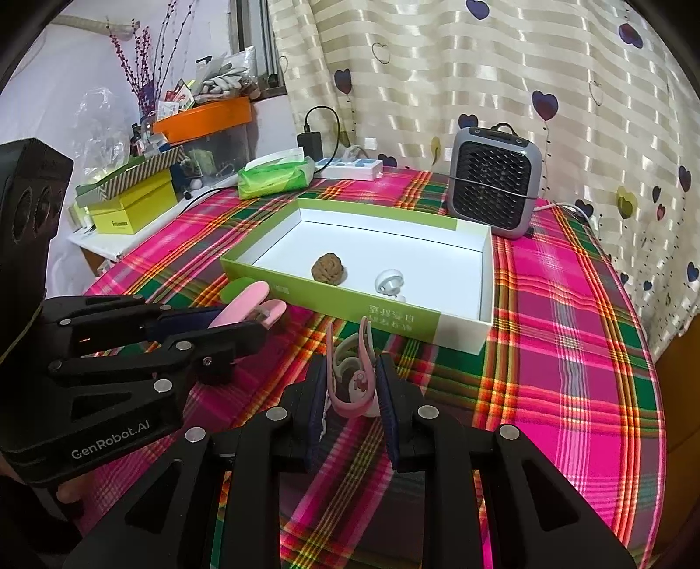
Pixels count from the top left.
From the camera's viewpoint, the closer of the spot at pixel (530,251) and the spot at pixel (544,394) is the spot at pixel (544,394).
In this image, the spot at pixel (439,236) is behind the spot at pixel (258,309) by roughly 14.1 centimeters.
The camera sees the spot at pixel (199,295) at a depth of 25.4 centimeters.
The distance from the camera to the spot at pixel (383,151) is 53.6 centimeters.
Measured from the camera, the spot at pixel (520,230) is 27.8 centimeters away.
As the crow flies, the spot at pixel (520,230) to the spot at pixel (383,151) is 37.5 centimeters.
